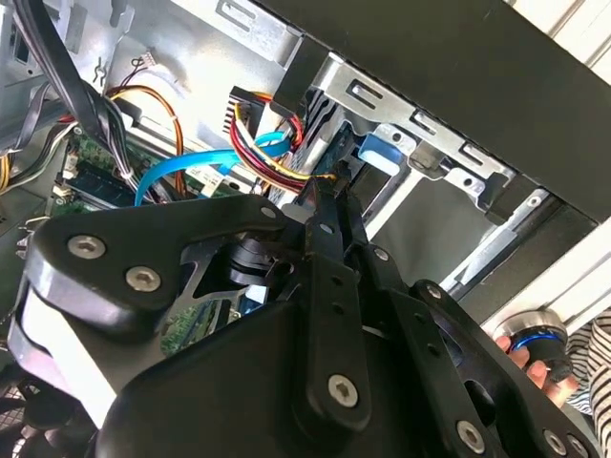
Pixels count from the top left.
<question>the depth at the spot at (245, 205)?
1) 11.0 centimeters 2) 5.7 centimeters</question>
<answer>1) 11.0 centimeters</answer>
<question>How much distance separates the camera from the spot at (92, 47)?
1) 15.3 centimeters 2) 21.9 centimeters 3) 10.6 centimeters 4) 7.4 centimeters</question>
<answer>2) 21.9 centimeters</answer>
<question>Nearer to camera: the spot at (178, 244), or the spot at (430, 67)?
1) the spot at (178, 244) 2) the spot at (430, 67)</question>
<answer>1) the spot at (178, 244)</answer>
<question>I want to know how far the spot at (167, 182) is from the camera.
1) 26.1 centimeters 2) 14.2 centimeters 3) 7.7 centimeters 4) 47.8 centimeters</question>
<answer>1) 26.1 centimeters</answer>
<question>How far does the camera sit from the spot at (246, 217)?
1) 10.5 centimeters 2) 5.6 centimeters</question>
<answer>1) 10.5 centimeters</answer>
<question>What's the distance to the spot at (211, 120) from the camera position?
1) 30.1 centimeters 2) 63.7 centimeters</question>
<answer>1) 30.1 centimeters</answer>
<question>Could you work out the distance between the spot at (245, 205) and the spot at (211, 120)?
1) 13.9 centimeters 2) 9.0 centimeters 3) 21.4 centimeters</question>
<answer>3) 21.4 centimeters</answer>
